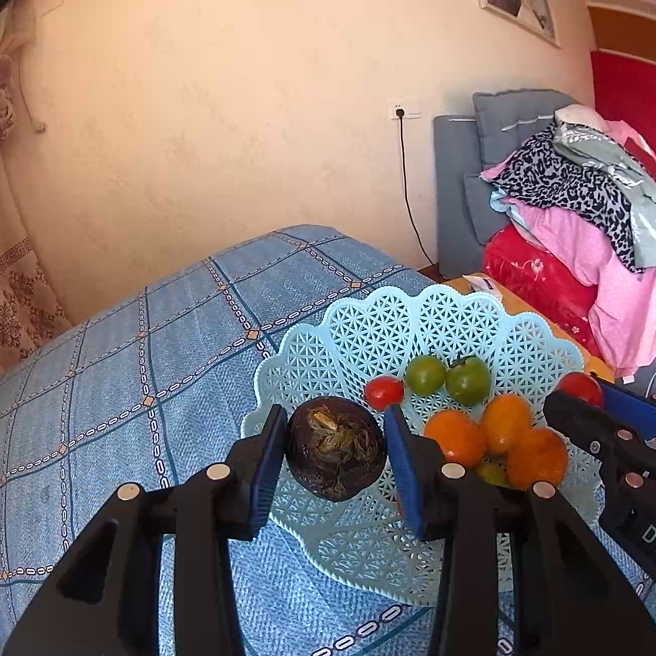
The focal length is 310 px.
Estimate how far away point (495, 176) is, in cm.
111.0
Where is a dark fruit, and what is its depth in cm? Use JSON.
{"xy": [334, 440], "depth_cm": 10.2}
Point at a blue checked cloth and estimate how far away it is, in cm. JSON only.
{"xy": [143, 395], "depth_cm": 26.4}
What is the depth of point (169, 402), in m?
0.26
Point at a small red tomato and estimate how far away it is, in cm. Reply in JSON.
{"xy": [384, 390], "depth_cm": 20.2}
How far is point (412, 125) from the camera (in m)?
1.13
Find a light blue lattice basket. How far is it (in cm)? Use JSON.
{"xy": [359, 541], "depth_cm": 12.6}
